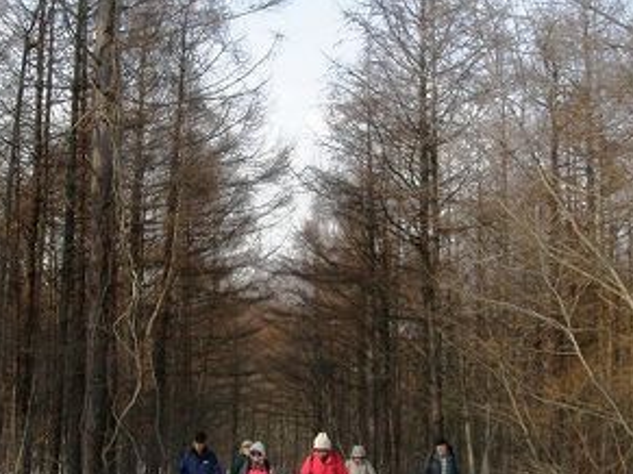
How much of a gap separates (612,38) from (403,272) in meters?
18.2

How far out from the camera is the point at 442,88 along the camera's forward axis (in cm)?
2630

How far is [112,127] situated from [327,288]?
1473cm

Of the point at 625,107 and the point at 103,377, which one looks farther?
the point at 103,377

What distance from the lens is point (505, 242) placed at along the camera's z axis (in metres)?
19.1

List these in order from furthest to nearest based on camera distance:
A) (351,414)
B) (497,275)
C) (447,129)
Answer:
1. (351,414)
2. (447,129)
3. (497,275)

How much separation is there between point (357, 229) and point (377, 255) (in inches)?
55.3

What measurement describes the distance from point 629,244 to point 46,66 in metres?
16.8

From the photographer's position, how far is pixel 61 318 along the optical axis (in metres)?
26.5

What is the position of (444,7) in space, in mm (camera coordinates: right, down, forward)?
(3128, -5540, 25360)

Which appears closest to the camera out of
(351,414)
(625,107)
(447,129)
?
(625,107)

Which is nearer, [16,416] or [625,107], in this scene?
[625,107]

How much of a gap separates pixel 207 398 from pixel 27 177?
18.1 metres

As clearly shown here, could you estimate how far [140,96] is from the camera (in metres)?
23.4

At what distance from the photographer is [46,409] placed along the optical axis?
1129 inches

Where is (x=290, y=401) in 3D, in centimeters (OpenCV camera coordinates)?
(-130, 821, 4984)

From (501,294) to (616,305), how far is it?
4.71 metres

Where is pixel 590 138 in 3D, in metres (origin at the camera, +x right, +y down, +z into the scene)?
(4.03, -1.43, 15.08)

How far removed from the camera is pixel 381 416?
112 ft

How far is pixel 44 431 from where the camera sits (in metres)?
27.2

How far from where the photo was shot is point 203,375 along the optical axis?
37984 millimetres

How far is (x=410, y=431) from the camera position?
41.8 metres

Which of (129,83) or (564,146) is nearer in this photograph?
(564,146)
